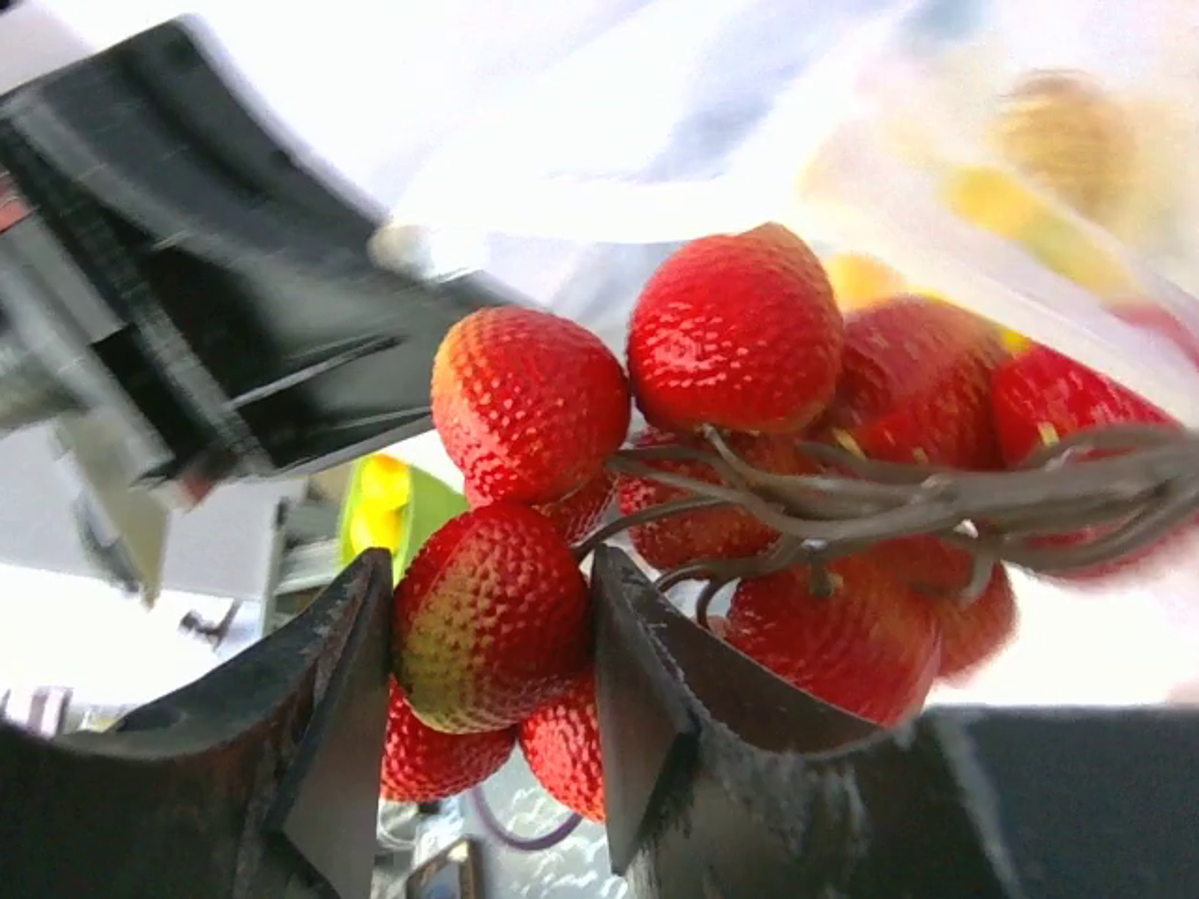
In this image, the depth of the food at x=737, y=326 is roughly 138 millimetres.
Width-wise, the food at x=737, y=326 comes in at 37 millimetres.
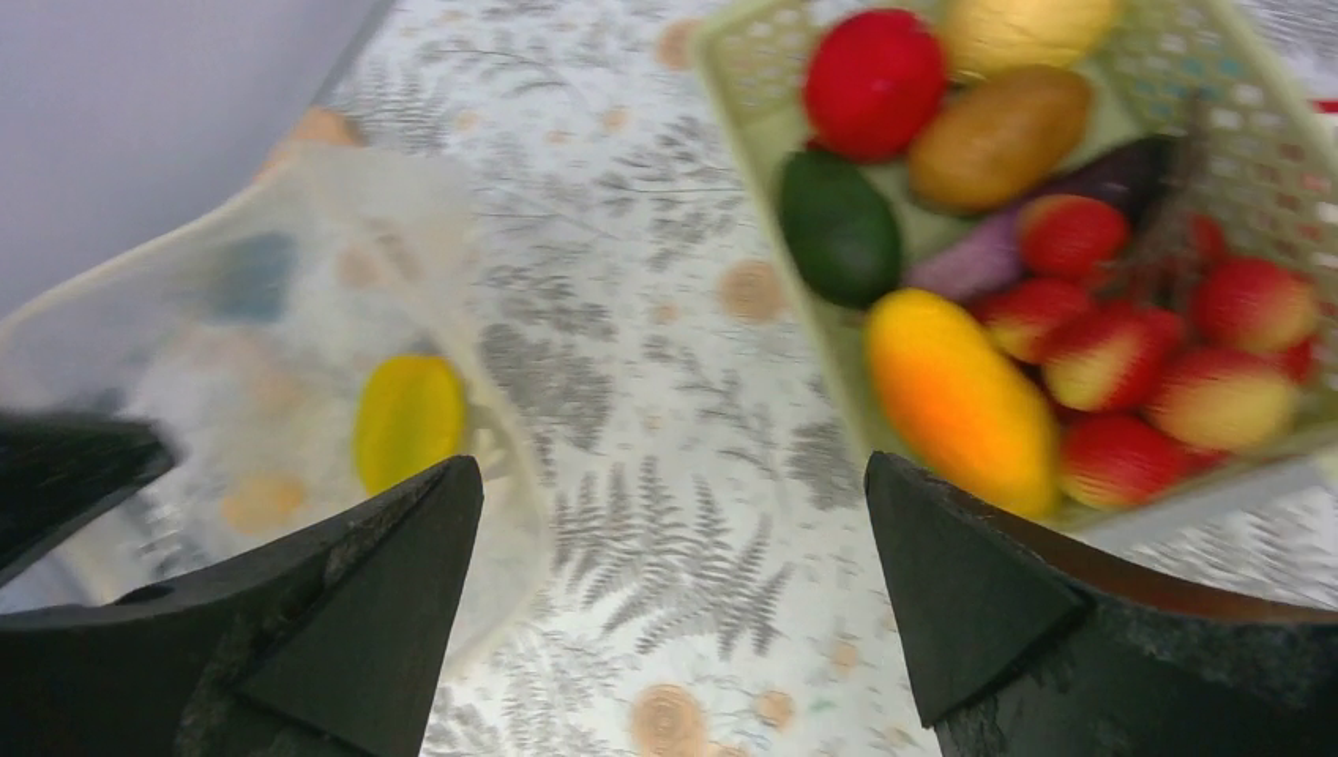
In this image, the depth of the food at x=986, y=150 is roughly 312 millimetres.
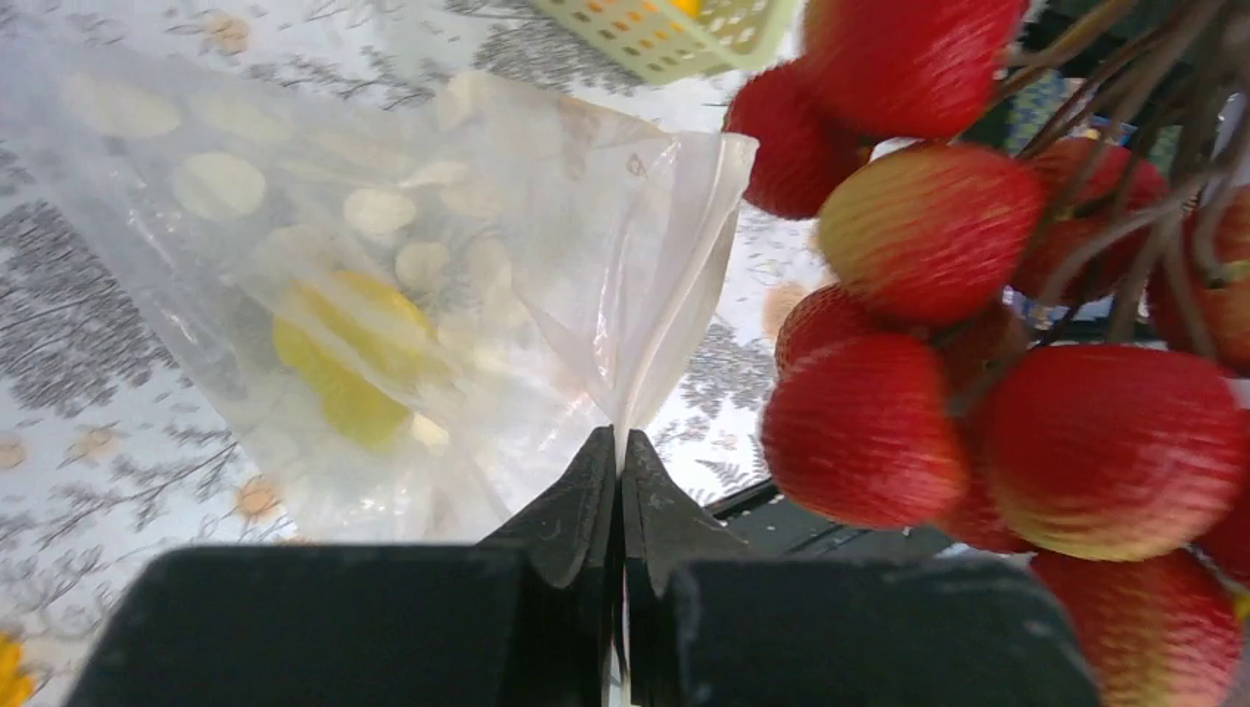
In this image, the depth of the food at x=930, y=217 is roughly 113 millimetres.
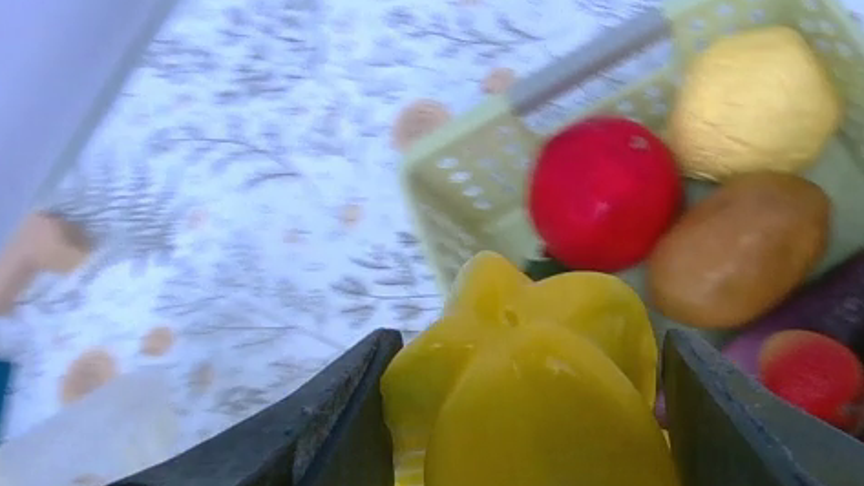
In this image, the depth of the food at x=744, y=243 is roughly 330 millimetres.
